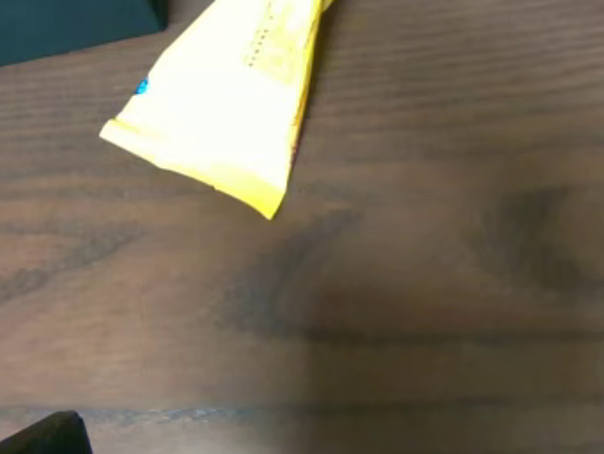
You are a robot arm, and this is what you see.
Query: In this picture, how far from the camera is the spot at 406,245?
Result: ~20.5 cm.
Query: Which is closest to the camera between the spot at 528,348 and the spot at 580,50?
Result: The spot at 528,348.
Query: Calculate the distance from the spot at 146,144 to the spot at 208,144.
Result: ~2.1 cm.
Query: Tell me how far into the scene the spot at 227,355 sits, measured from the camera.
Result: ~19.9 cm.
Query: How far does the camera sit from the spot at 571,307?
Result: ~19.2 cm.
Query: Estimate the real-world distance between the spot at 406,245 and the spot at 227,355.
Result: ~7.3 cm.
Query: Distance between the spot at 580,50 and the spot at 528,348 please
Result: ~12.5 cm.
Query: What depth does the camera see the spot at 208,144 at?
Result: ~20.9 cm.
